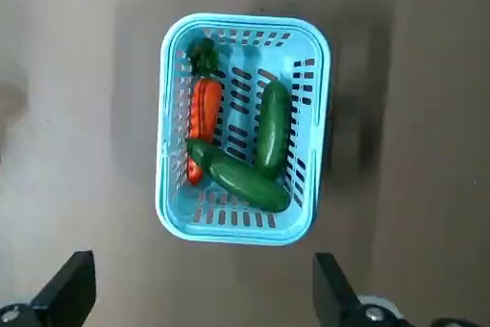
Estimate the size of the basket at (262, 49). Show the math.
Actual span: about 27.1 cm
Edge pixels: (236, 242), (247, 15)
Span in pixels = sqrt((247 - 236)^2 + (242 - 15)^2) = 227 px
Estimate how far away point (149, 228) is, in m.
0.621
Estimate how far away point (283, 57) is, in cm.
57.2
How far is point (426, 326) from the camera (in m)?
0.636
